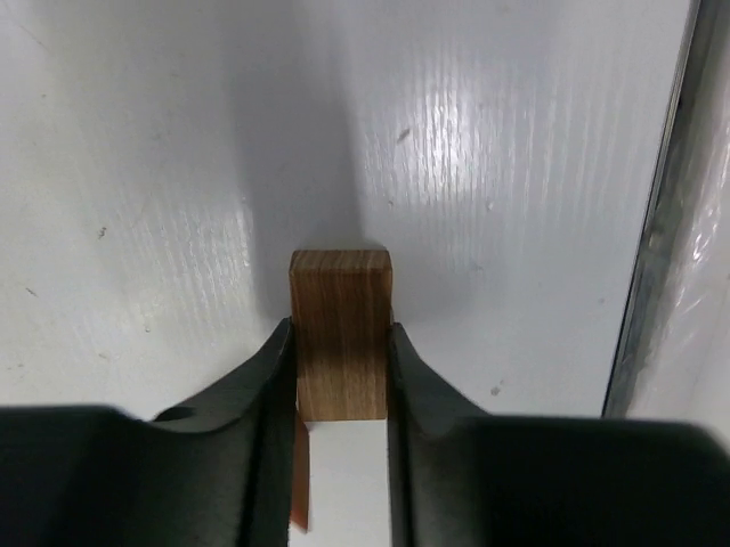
Depth to point (189, 54), please. Answer in a sentence.
The distance between the lens and point (189, 54) is 11.1 cm.
please estimate depth for point (126, 51)
Answer in a sentence.
Point (126, 51) has a depth from the camera of 11.0 cm.
Report the point-to-point distance between point (514, 157) and point (123, 476). Answer in a sentence.
The distance separating point (514, 157) and point (123, 476) is roughly 12.3 cm.
